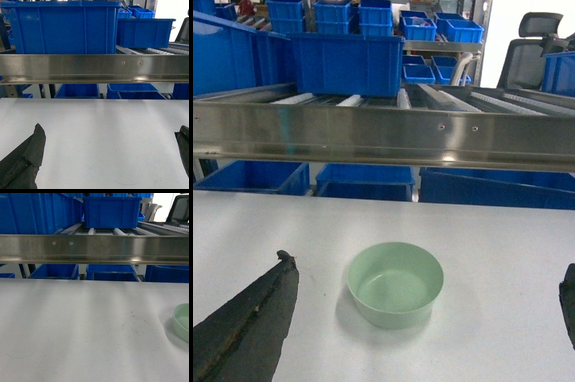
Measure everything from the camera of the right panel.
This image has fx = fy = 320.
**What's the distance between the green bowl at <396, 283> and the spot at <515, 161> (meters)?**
approx. 0.326 meters

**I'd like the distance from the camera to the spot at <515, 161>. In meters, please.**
approx. 0.579 meters

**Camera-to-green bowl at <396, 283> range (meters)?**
approx. 0.436 meters

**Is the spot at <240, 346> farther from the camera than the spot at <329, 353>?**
no

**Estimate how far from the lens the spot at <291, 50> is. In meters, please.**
approx. 1.106 meters

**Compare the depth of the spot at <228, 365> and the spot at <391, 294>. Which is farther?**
the spot at <391, 294>

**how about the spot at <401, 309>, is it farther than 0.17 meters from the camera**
yes

